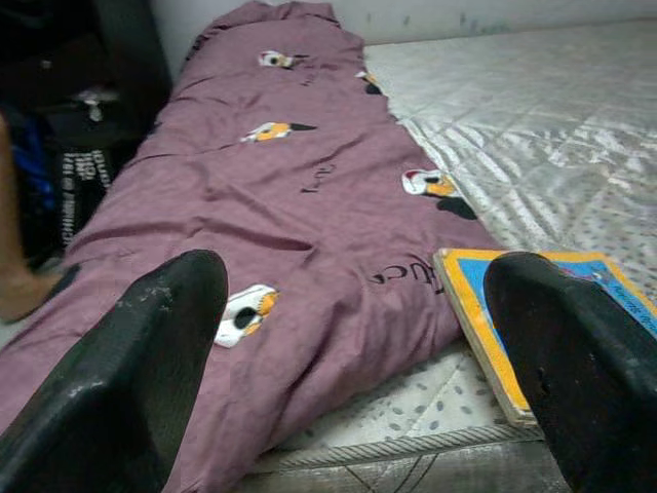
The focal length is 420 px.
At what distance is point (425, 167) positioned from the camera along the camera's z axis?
606 mm

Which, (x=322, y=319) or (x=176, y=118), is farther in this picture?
(x=176, y=118)

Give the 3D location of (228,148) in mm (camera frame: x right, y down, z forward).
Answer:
(-178, -167, 717)

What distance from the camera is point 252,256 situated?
1.475 ft

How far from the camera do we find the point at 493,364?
11.77 inches

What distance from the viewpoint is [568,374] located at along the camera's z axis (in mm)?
68

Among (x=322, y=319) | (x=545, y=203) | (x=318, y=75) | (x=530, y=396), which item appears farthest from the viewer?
(x=318, y=75)

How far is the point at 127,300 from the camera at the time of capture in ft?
0.229

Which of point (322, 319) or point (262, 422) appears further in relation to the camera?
point (322, 319)

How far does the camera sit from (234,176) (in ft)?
2.007

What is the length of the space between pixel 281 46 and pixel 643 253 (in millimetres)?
1028

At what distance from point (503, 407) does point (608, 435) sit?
25.2 centimetres

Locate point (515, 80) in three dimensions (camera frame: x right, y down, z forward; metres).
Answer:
(0.428, -0.383, 0.961)

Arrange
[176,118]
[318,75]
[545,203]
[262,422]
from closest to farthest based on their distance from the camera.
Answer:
[262,422]
[545,203]
[176,118]
[318,75]

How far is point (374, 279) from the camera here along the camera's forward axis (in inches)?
13.65

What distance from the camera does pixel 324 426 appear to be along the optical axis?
1.028ft

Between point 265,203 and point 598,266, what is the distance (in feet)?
1.249

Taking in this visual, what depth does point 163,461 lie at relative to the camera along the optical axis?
7.0 centimetres

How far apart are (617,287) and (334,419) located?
295 mm

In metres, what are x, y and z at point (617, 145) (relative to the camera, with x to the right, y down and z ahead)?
(0.453, -0.158, 0.654)

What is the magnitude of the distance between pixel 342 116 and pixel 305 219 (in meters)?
0.351

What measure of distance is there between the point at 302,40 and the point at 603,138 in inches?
32.81
